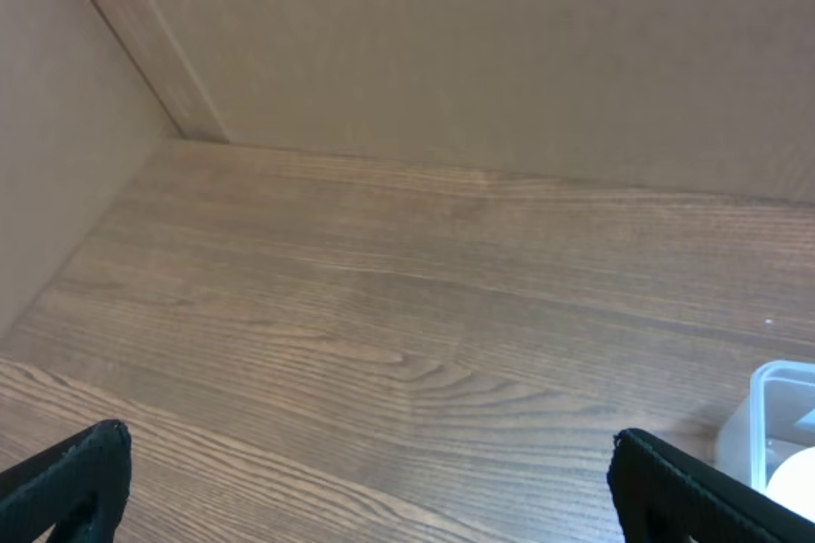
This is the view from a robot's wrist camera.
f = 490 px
fingertip distance (the container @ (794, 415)):
380 mm.
